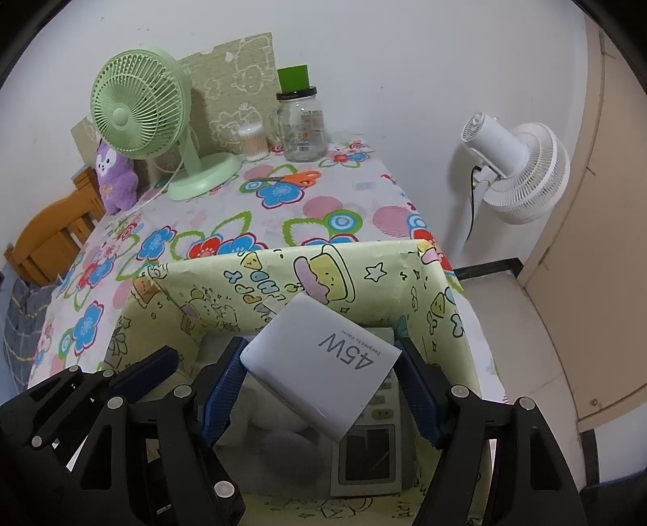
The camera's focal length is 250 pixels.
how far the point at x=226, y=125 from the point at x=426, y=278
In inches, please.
Straight line: 22.1 in.

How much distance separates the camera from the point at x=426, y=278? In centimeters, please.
I'd say 12.4 cm.

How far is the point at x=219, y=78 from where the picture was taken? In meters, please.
Roughly 0.376 m.

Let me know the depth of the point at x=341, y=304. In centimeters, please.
Somewhere near 16.3 cm.

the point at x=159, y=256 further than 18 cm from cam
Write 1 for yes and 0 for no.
1

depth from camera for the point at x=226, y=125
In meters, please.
Roughly 0.466 m.

